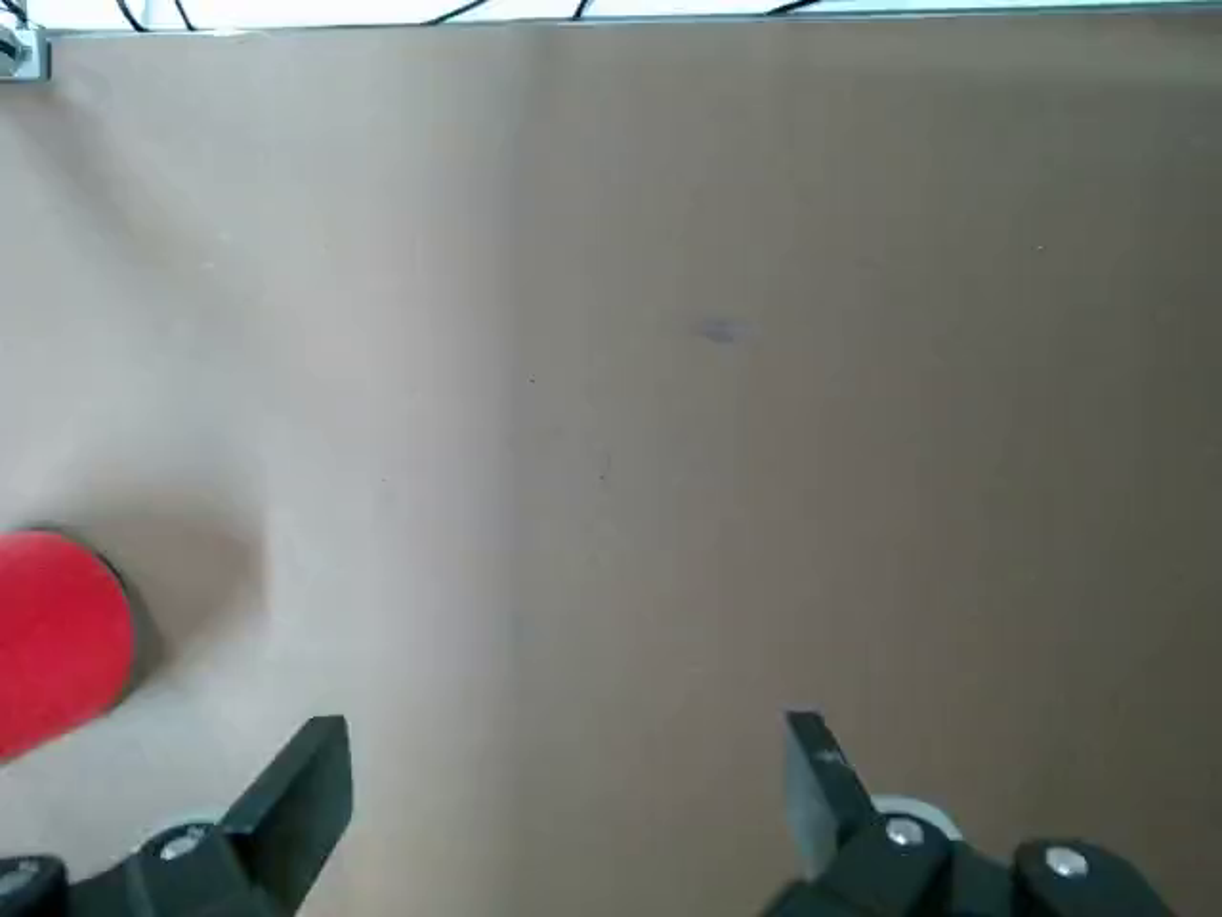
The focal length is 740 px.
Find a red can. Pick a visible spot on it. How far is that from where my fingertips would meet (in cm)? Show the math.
Where the fingertips would meet: at (573, 720), depth ~ 15.6 cm
Red can: at (65, 610), depth ~ 57.0 cm
Forward = object depth - fingertip depth = 57.0 - 15.6 = 41.4 cm
Right of the fingertips ~ -41.8 cm
Down from the fingertips ~ 6.1 cm
Straight-line distance = sqrt(forward**2 + right**2 + down**2) = sqrt(41.4**2 + (-41.8)**2 + 6.1**2) = 59.1 cm
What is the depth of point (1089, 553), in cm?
62.1
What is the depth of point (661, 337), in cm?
62.6
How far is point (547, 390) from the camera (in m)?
0.633
